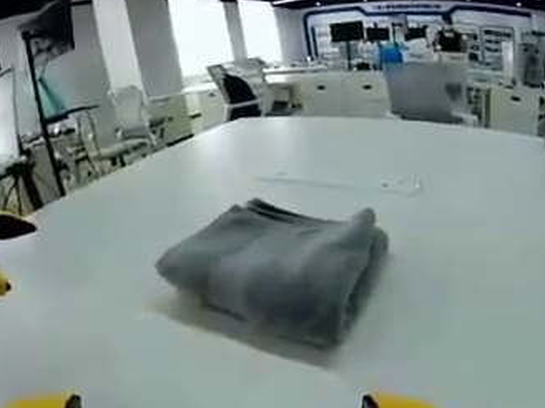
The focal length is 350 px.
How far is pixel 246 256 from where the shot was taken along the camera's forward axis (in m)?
0.333

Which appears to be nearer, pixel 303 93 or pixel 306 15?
pixel 303 93

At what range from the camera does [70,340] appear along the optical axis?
29.2 centimetres

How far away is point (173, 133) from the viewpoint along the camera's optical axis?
4364mm

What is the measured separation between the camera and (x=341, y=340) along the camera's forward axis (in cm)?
27.4

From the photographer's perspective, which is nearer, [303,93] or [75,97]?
[303,93]

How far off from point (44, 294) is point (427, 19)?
24.219 ft

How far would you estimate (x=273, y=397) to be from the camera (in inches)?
9.06

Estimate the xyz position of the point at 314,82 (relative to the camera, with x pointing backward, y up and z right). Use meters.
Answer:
(-2.929, 1.063, 0.394)

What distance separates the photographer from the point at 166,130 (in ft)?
13.846

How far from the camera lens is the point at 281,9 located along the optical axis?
6404 mm

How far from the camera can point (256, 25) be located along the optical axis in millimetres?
6390

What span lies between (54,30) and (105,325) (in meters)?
1.958

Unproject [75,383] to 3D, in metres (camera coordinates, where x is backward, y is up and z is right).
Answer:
(-0.241, -0.157, -0.168)

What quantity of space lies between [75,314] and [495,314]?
0.442 m

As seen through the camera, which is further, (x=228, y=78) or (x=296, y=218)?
(x=228, y=78)

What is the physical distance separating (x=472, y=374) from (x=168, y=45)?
512.0 cm
